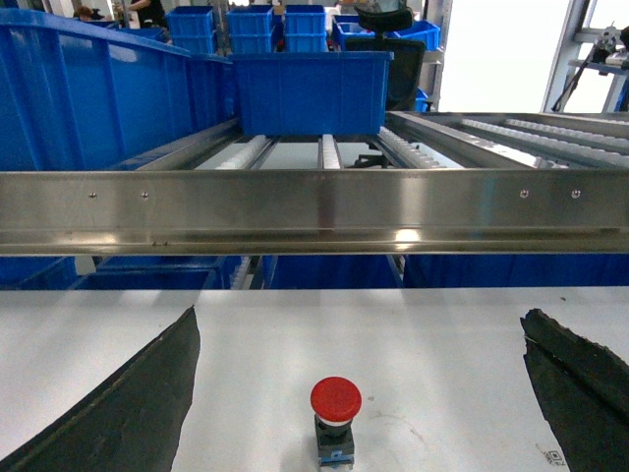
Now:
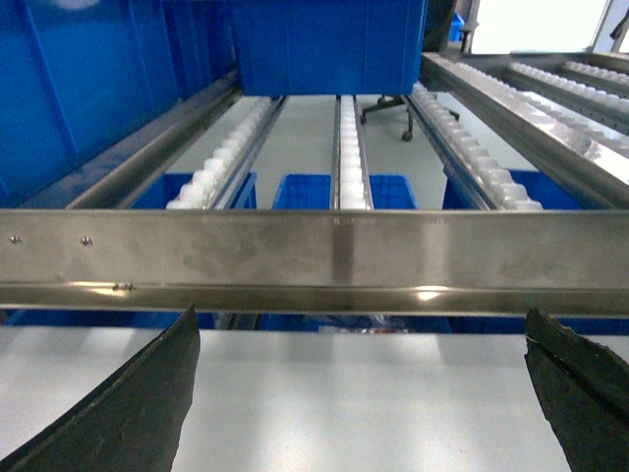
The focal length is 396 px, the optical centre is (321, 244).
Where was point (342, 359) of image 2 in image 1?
[327, 303]
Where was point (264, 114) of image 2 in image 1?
[261, 145]
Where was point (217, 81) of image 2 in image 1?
[222, 123]
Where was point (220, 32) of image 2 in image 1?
[224, 88]
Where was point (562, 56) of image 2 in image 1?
[504, 115]
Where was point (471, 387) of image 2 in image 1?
[426, 317]
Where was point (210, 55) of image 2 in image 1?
[216, 104]
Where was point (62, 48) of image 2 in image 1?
[123, 80]
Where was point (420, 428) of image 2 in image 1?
[387, 341]
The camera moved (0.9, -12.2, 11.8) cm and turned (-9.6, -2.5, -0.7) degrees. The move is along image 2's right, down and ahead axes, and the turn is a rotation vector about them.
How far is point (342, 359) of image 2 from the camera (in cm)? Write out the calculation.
Same point in image 1: (327, 303)
Lens distortion: small
With the camera's turn undone = (327, 303) rotated by (9.6, 2.5, 0.7) degrees = (344, 236)
Shift in y = 236 - 359 = -123 px
Pixels from centre = 236 - 244 = -8 px
Depth = (focal length · move down - pixels from centre · move ahead) / shift = (396 · (-12.2) - (-8) · 11.8) / (-123) = (-4831.2 - (-94.4)) / (-123) = -4736.8 / (-123) = 38.5 cm
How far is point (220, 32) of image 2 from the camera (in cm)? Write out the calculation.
Same point in image 1: (224, 88)
Lens distortion: small
With the camera's turn undone = (224, 88) rotated by (9.6, 2.5, 0.7) degrees = (237, 6)
Shift in y = 6 - 32 = -26 px
Pixels from centre = 6 - 244 = -238 px
Depth = (focal length · move down - pixels from centre · move ahead) / shift = (396 · (-12.2) - (-238) · 11.8) / (-26) = (-4831.2 - (-2808.4)) / (-26) = -2022.8 / (-26) = 77.8 cm
